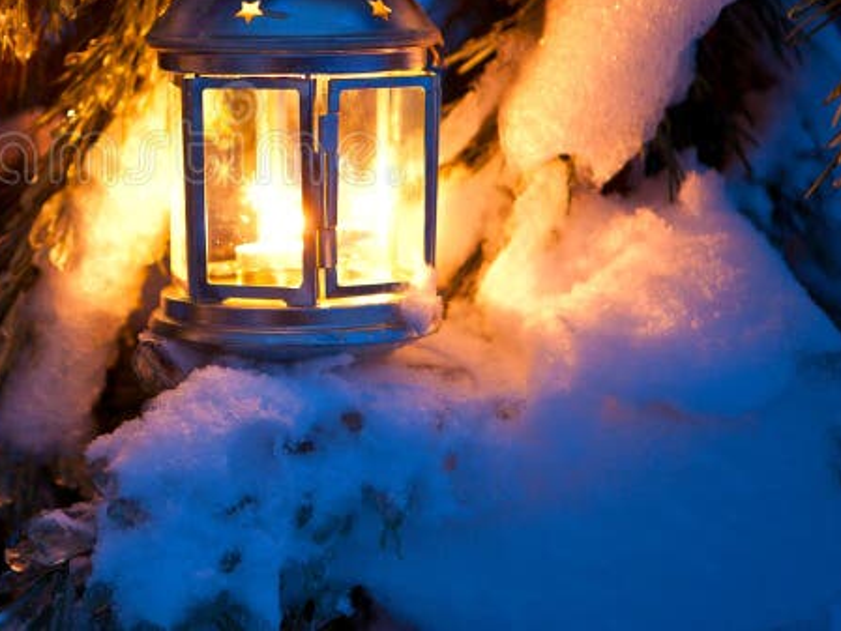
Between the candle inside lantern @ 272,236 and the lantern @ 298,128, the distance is 65 mm.
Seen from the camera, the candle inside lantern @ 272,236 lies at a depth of 937 mm.
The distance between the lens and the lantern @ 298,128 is 895 mm.
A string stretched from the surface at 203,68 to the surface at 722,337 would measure 244 mm.
